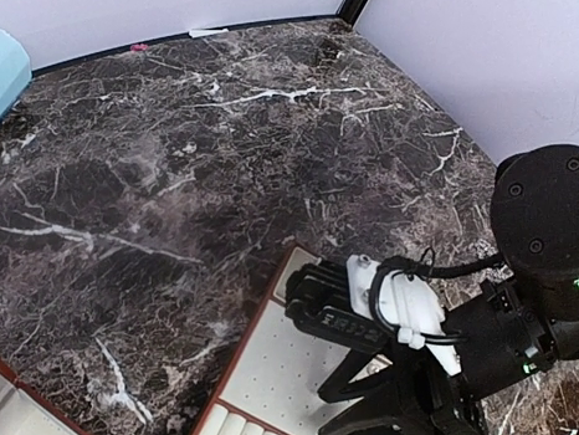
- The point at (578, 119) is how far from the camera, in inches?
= 22.6
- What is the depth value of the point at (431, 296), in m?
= 0.213
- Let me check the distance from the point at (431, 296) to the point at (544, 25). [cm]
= 59.2
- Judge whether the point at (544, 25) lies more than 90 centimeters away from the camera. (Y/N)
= N.
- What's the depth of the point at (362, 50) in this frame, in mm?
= 678
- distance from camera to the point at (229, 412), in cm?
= 26.1
